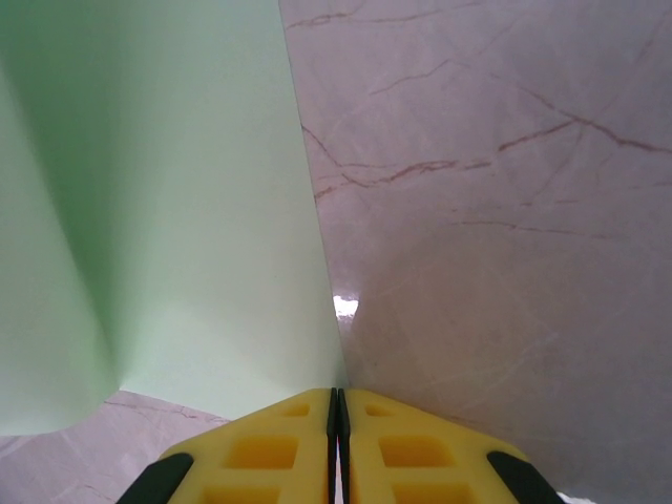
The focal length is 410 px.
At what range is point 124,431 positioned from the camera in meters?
0.159

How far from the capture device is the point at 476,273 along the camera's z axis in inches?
2.67

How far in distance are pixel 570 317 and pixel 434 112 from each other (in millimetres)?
38

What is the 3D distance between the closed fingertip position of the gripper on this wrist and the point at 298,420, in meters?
0.022

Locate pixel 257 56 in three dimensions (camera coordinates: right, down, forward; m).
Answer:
(-0.013, -0.036, 0.075)

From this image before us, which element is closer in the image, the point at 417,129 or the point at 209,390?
the point at 417,129

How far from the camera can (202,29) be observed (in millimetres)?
79

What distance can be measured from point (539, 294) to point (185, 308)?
0.086 meters

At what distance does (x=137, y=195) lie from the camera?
0.105 m

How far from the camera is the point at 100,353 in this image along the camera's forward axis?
135 mm

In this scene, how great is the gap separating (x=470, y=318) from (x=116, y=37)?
0.096 m

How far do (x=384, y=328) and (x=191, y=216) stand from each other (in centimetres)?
5.2

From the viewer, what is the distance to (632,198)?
0.054m

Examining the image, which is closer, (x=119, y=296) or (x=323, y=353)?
(x=323, y=353)

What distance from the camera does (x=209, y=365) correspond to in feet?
0.375

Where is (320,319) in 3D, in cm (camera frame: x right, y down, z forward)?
(-0.2, 1.4, 8.8)

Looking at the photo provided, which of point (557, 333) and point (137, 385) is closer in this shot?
point (557, 333)

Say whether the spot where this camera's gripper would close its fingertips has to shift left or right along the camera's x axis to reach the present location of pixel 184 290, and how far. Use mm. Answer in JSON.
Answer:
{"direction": "left", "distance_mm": 40}

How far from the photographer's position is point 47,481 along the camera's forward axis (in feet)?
0.772

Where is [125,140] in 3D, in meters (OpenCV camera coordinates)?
(-0.051, -0.028, 0.101)

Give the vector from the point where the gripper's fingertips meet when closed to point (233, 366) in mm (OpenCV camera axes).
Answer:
(-27, -5, 16)

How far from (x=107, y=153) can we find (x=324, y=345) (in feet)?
0.245

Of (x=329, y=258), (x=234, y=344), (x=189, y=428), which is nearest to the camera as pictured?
(x=329, y=258)

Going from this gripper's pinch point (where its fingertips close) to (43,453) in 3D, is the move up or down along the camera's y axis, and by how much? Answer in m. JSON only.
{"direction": "down", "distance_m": 0.074}

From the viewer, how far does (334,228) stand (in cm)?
7.9

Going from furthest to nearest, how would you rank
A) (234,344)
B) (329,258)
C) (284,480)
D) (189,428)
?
1. (189,428)
2. (234,344)
3. (329,258)
4. (284,480)

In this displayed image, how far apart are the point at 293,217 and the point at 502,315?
0.140ft
